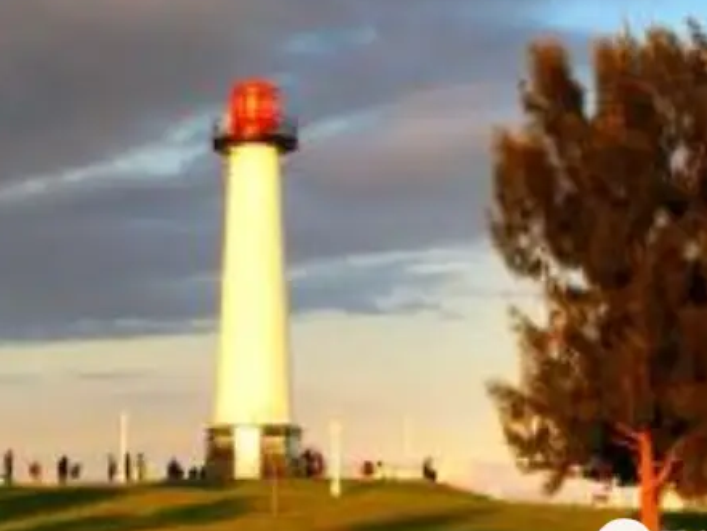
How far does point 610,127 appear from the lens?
221 feet

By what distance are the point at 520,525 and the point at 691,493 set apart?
1305cm

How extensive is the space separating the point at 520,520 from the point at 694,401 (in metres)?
16.7

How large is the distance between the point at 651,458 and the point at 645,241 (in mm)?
7210

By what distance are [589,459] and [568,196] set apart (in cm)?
891

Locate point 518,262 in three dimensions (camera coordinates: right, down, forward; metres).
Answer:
(5.56, -0.11, 68.60)

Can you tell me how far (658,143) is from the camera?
68430 millimetres

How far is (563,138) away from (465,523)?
18.0 m

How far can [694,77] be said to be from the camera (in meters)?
69.0

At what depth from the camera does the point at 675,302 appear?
219 ft

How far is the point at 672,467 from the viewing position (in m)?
68.0

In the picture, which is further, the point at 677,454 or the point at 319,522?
the point at 319,522

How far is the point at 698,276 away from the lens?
2681 inches

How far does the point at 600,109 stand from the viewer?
225ft

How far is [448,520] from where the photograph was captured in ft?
263

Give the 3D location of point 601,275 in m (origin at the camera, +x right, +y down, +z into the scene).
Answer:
(8.18, 0.31, 67.20)

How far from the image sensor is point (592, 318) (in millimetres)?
67714

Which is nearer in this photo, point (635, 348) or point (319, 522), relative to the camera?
point (635, 348)

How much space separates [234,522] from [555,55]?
73.4 feet

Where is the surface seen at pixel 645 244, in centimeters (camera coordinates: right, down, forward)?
(964, -70, 6752)
